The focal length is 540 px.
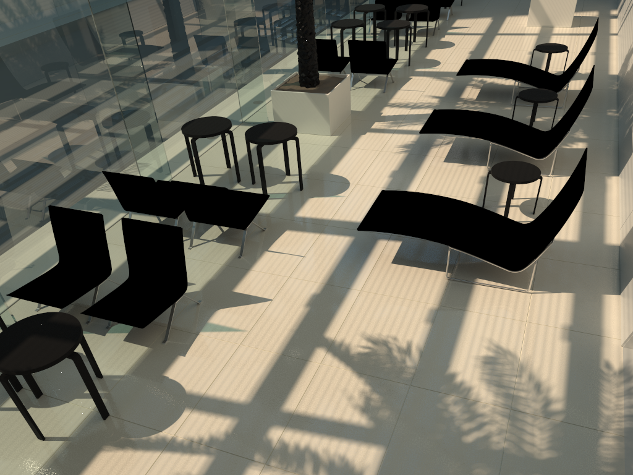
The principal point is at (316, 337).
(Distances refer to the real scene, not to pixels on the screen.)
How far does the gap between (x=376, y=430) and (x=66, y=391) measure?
9.05 ft

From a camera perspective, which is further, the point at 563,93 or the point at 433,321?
the point at 563,93

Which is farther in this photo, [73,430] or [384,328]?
[384,328]

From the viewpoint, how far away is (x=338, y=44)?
12.6m

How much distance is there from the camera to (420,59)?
1153 cm

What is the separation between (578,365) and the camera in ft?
15.2

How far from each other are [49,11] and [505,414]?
19.3 ft

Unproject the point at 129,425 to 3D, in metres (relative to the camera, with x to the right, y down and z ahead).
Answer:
(-1.54, 0.72, 4.44)

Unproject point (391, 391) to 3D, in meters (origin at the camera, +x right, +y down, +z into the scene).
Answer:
(0.63, 0.45, 4.54)

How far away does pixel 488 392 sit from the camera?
4.46 metres

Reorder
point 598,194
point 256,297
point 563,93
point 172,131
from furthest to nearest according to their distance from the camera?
point 563,93 → point 172,131 → point 598,194 → point 256,297

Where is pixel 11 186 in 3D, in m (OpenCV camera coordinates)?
(-3.11, -1.54, 5.50)

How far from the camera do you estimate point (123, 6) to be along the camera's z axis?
5.79 metres

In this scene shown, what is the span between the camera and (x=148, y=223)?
518 cm

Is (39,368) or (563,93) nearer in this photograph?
(39,368)

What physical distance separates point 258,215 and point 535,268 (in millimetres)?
3457

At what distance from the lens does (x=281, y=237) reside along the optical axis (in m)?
6.48

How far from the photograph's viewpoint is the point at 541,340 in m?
4.88

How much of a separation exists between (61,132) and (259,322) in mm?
3140

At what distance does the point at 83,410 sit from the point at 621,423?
4.35 metres

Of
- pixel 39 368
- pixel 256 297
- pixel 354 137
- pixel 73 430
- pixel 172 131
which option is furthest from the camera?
pixel 354 137

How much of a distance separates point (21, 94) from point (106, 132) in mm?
1206

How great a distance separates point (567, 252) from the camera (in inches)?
231
